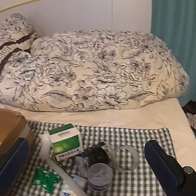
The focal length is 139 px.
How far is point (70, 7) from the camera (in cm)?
99.6
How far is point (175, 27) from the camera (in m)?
0.936
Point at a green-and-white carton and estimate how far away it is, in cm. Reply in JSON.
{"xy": [65, 142], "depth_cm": 38.9}
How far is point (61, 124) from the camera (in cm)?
54.8
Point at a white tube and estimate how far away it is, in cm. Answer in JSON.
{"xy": [45, 146], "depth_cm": 44.1}
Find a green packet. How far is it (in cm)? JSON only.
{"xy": [44, 179], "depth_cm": 34.4}
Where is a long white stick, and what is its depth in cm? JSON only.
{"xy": [65, 177], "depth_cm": 35.1}
